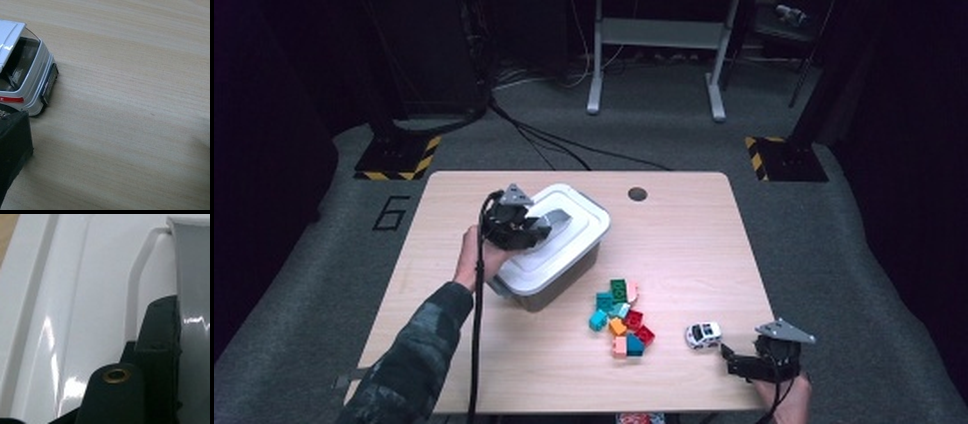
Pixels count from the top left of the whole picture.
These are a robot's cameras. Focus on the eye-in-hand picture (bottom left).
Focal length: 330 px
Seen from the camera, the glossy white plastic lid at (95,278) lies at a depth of 20 cm.
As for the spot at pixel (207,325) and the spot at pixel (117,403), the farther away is the spot at pixel (207,325).
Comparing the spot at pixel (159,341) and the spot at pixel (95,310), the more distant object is the spot at pixel (95,310).
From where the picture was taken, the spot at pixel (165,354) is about 8 cm away.
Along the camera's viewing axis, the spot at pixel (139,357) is 8 cm out.
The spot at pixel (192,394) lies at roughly 8 cm from the camera.
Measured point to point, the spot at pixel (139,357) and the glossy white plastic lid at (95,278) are 13 cm apart.
